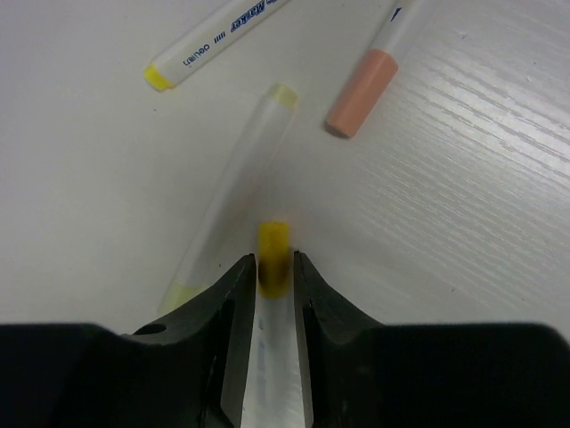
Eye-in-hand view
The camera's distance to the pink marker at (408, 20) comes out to 12.5 cm.
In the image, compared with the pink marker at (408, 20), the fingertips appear lower.
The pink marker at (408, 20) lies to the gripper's right.
